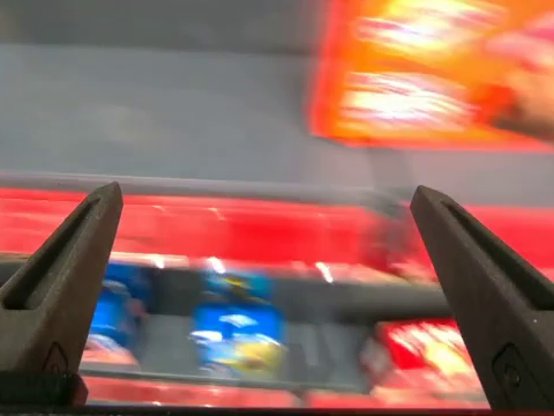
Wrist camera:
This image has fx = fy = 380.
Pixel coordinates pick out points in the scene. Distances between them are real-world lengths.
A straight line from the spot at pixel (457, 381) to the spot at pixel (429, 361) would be 5.9 centimetres long.
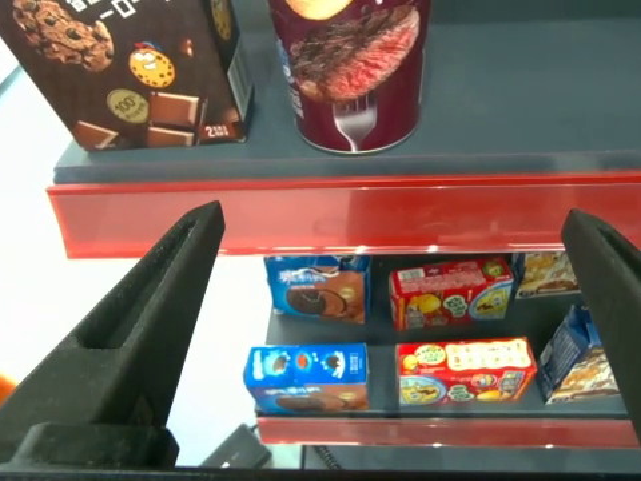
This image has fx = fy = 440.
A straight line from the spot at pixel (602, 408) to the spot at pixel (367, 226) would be 46.1 centimetres long.
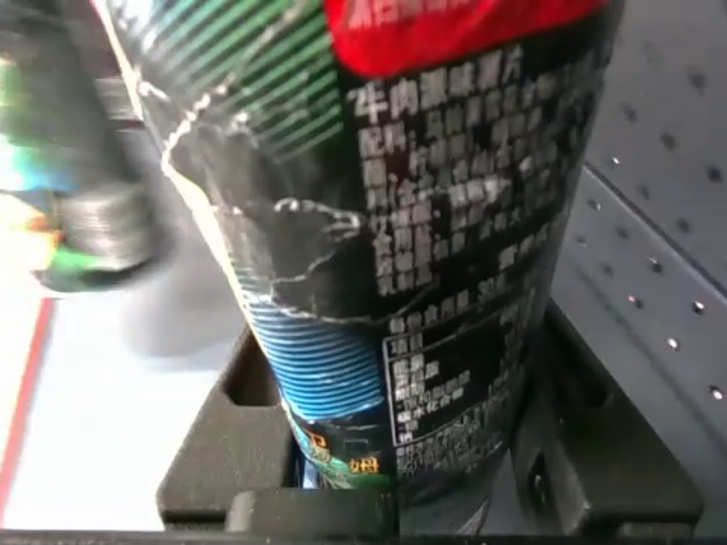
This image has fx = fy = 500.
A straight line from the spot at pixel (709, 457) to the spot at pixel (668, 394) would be 3.1 centimetres long.
